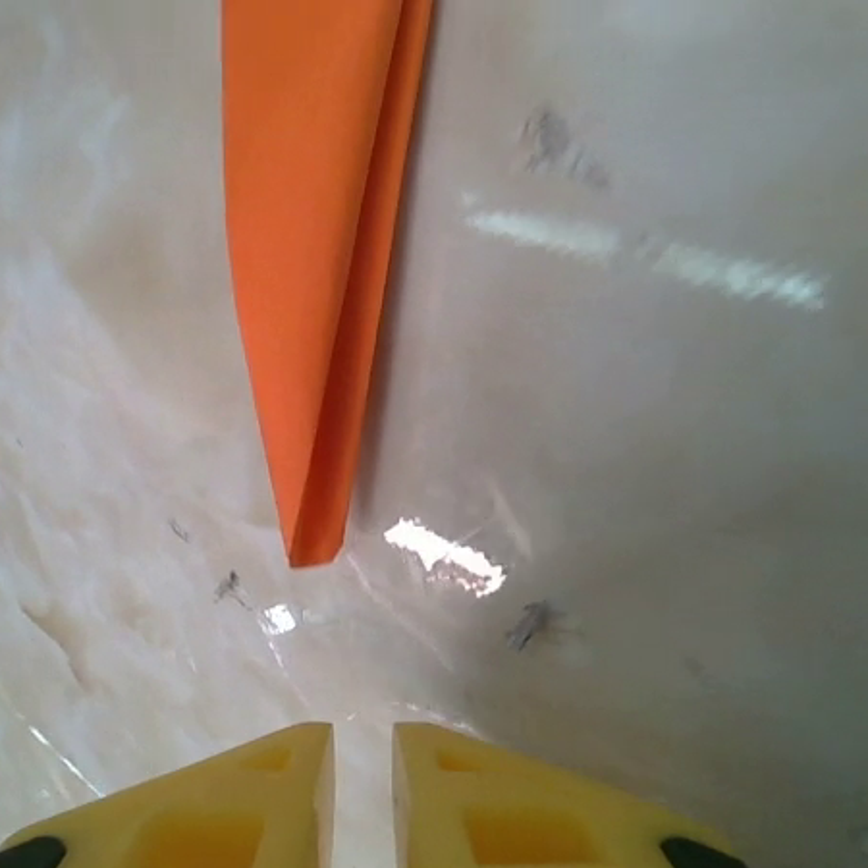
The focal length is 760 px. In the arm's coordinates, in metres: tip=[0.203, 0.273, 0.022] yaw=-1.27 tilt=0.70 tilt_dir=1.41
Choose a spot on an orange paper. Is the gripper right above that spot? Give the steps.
Orange paper: pixel (319, 72)
Where the gripper would land: (426, 714)
Offset right in the picture: about -0.007 m
Offset up in the picture: about 0.081 m
Picture right, in the arm's axes = (cos(yaw), sin(yaw)) = (cos(-1.27), sin(-1.27)) = (0.296, -0.955)
Picture up, in the arm's axes = (-sin(yaw), cos(yaw)) = (0.955, 0.296)
Move = offset right * picture right + offset up * picture up = -0.007 * (0.296, -0.955) + 0.081 * (0.955, 0.296) = (0.075, 0.031) m
Goal = tip + move = (0.203, 0.273) + (0.075, 0.031) = (0.278, 0.304) m
Length of the move = sqrt(0.075^2 + 0.031^2) = 0.081 m
Lined up (within 0.02 m)? 0.081 >= 0.02, so no
